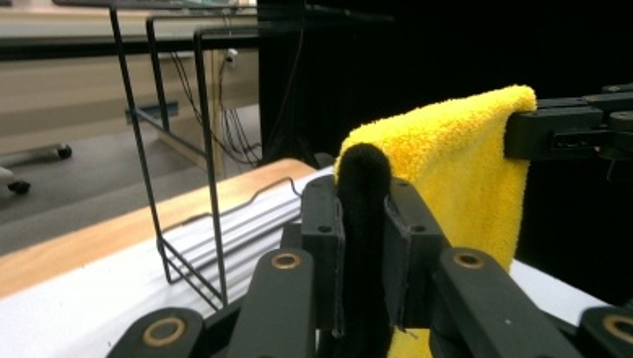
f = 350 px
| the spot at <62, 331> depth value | 30.7 cm. |
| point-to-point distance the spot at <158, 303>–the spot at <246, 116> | 184.6 cm. |
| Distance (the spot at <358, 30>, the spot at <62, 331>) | 127.1 cm. |
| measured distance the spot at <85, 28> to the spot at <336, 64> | 84.8 cm. |
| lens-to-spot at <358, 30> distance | 130.8 cm. |
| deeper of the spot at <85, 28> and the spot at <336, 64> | The spot at <336, 64>. |
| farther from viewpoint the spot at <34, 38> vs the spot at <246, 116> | The spot at <246, 116>. |
